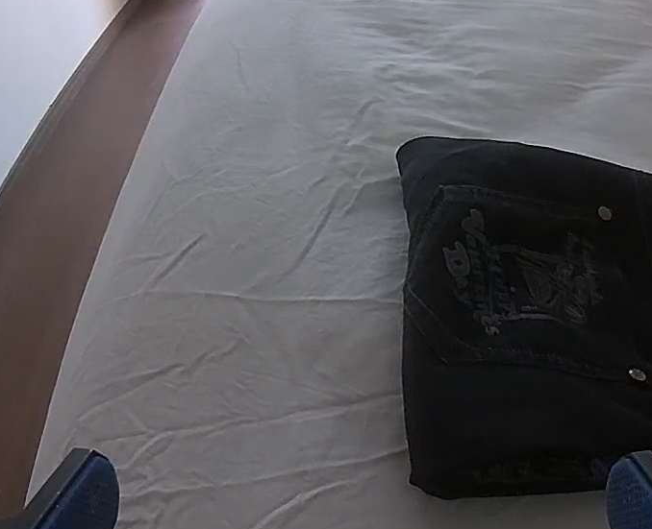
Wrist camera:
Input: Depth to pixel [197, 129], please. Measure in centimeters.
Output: 53.8 cm from the camera.
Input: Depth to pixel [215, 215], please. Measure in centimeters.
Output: 43.1 cm from the camera.
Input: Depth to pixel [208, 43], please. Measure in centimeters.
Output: 68.8 cm from the camera.
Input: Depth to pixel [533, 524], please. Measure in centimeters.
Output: 25.7 cm from the camera.
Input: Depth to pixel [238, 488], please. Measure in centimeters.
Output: 28.0 cm from the camera.
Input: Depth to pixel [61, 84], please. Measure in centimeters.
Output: 180.5 cm from the camera.
